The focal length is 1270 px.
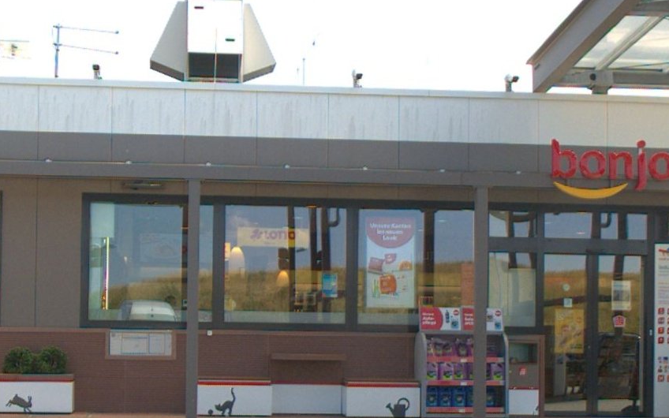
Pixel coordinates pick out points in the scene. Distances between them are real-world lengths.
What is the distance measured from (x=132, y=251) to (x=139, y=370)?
4602 mm

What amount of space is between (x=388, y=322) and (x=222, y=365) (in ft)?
7.83

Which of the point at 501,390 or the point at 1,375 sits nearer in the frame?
the point at 1,375

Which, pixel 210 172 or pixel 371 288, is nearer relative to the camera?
pixel 210 172

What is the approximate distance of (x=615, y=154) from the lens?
1668 cm

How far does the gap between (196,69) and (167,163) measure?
3141 mm

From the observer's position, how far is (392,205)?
17942mm

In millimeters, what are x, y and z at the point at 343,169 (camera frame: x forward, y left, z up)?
(16229, -111, 482)

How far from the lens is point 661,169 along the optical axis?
18540mm

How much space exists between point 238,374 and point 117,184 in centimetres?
299

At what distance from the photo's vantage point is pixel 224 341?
17381 millimetres

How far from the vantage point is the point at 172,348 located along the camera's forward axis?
1735 centimetres

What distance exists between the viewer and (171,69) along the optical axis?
67.2ft

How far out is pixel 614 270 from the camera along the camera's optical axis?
22.6 meters

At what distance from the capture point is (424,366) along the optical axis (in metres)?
17.3

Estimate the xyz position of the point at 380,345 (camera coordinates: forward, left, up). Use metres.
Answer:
(17.70, -0.64, -1.81)

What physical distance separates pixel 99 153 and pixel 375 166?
3834mm

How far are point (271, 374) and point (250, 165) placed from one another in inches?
110

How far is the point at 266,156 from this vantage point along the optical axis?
58.2 feet

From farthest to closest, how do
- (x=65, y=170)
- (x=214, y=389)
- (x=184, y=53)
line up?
(x=184, y=53)
(x=214, y=389)
(x=65, y=170)

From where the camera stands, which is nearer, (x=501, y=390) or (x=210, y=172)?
(x=210, y=172)

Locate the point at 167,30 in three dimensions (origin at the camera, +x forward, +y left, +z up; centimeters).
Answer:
(2031, 266, 270)

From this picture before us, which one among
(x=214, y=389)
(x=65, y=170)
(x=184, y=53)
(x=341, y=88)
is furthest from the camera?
(x=184, y=53)
